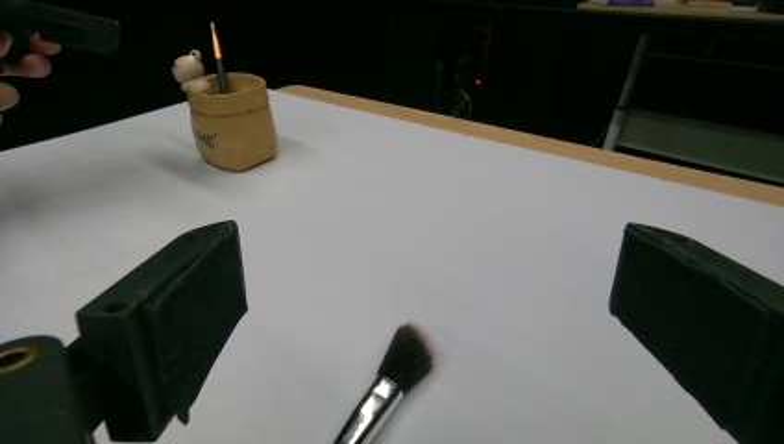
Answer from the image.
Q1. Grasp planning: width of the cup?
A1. about 8 centimeters

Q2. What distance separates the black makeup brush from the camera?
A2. about 19 centimeters

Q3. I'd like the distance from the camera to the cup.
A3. about 37 centimeters

